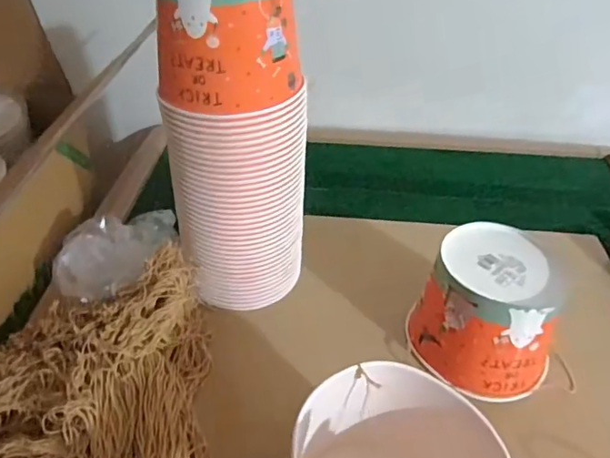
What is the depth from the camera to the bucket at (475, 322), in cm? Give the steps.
Edge pixels: (486, 222), (486, 402)
True size across the line of sight ≈ 20.4 cm
Size in the image = 402 − 222 = 180 px
Focal length ≈ 520 px
Depth = focal length × true size / size in the image = 520 × 20.4 / 180 = 58.9 cm
